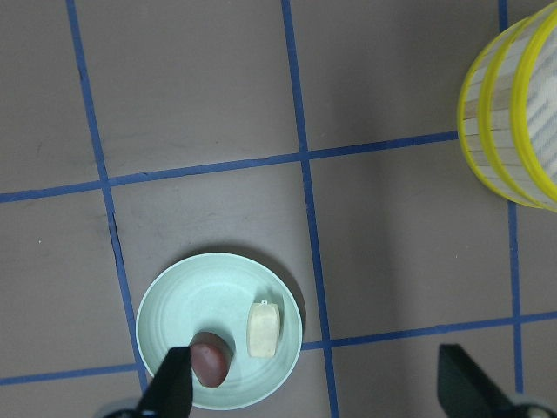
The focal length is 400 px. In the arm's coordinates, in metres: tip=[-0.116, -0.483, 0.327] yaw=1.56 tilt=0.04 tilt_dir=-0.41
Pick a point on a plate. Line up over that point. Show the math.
Plate: pixel (207, 292)
Where the gripper would land: (295, 218)
Error right in the image ≈ -0.109 m
Error up in the image ≈ -0.090 m
Image right, in the arm's axes = (cos(yaw), sin(yaw)) = (cos(1.56), sin(1.56)) = (0.011, 1.000)
Image up, in the arm's axes = (-sin(yaw), cos(yaw)) = (-1.000, 0.011)
Move = error right × image right + error up × image up = -0.109 × (0.011, 1.000) + (-0.090) × (-1.000, 0.011) = (0.089, -0.110) m
Target = tip + move = (-0.116, -0.483) + (0.089, -0.110) = (-0.027, -0.593) m
Length of the move = √(0.089² + (-0.110)²) = 0.141 m
Already lined up (within 0.02 m)? 0.141 ≥ 0.02, so no
